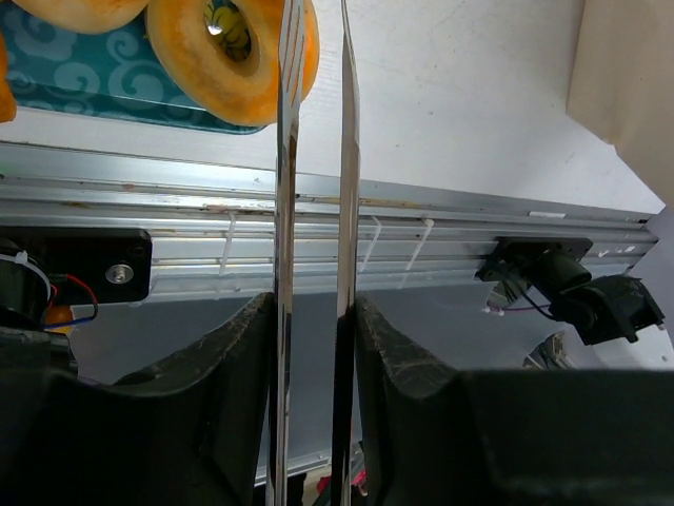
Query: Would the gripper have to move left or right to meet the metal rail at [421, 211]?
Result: Easy: right.
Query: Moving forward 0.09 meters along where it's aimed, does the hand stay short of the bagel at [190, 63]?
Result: Yes.
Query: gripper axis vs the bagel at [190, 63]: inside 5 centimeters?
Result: No.
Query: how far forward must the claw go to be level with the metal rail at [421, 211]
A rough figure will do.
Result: 0.23 meters more.
